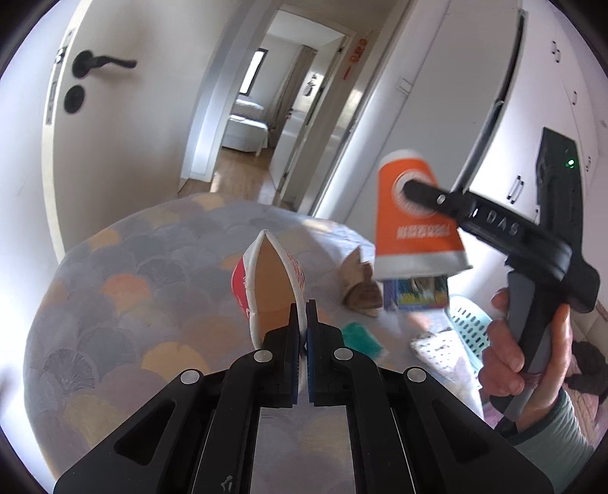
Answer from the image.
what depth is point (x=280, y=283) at 11.3 cm
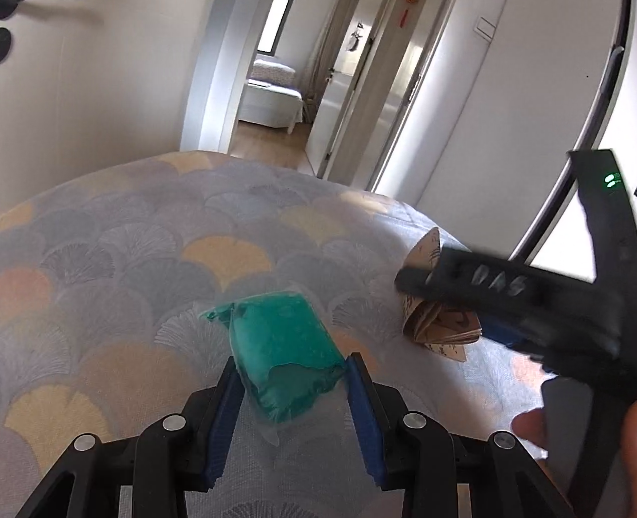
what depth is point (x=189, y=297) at 15.7 cm
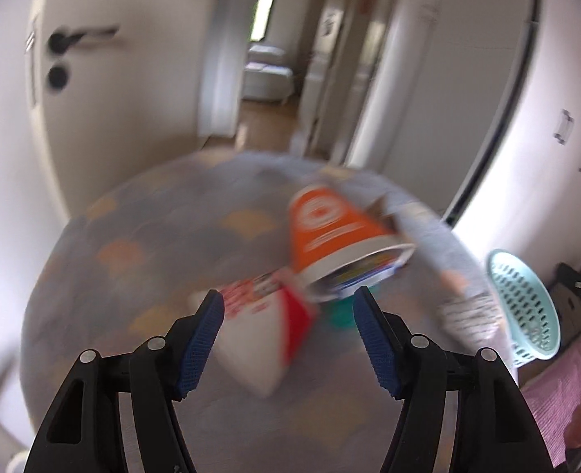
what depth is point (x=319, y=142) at 232.2 cm
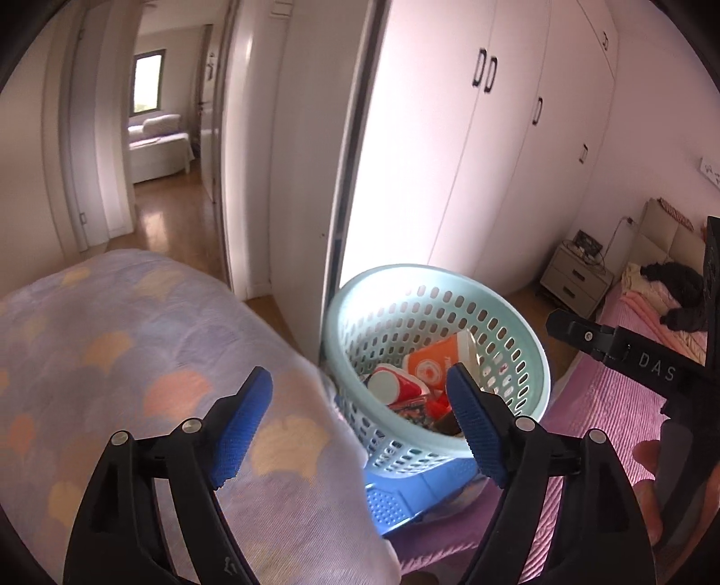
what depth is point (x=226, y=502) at 10.7 cm
